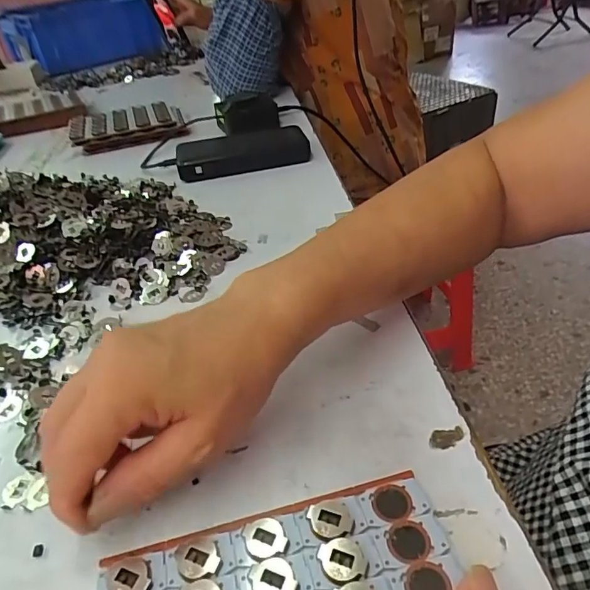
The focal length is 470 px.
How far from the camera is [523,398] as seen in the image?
1.178 meters

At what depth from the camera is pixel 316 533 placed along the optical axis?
20.8cm

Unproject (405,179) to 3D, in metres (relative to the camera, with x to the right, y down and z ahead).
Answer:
(0.071, -0.075, 0.301)

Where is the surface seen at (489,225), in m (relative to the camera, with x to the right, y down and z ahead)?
(0.124, -0.045, 0.299)

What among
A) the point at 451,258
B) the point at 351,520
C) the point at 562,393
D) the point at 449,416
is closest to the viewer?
the point at 351,520

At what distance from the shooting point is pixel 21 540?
223mm

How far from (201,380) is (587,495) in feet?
0.672

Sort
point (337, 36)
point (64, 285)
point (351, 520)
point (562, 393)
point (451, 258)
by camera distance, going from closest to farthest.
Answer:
point (351, 520)
point (451, 258)
point (64, 285)
point (337, 36)
point (562, 393)

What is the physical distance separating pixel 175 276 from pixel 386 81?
24.78 inches

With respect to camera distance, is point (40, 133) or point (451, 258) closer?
point (451, 258)

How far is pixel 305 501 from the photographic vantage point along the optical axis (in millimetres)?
223

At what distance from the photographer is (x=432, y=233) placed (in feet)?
0.904

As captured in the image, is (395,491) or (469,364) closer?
(395,491)

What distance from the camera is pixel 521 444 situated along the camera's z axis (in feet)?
1.379

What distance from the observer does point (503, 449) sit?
1.388ft

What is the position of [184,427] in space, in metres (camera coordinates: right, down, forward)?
(-0.047, 0.057, 0.200)

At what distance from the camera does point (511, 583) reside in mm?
190

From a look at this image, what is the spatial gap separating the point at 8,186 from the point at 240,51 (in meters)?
0.422

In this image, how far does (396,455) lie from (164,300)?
0.210 meters

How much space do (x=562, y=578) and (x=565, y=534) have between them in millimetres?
20

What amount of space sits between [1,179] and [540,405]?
120.0 cm

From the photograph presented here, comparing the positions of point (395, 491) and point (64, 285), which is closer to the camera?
point (395, 491)

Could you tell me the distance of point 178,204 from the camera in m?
0.457
